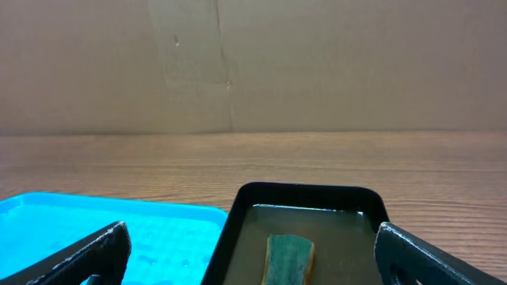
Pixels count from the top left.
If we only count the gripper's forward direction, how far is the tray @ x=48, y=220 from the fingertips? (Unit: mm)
Counting only the direction the gripper points, the tray @ x=48, y=220 is ahead of the jaw tips by 235mm.

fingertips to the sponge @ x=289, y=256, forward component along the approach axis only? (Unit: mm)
Only counting the approach direction, the sponge @ x=289, y=256 is forward of the fingertip plane by 121mm.

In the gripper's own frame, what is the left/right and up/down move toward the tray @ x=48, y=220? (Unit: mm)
The in-plane displacement from the gripper axis to the tray @ x=48, y=220 amounts to 317mm to the left and 205mm down.

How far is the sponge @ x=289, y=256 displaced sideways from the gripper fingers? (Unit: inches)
The lateral move that lines the hand up with the sponge @ x=289, y=256 is 1.5in to the right.

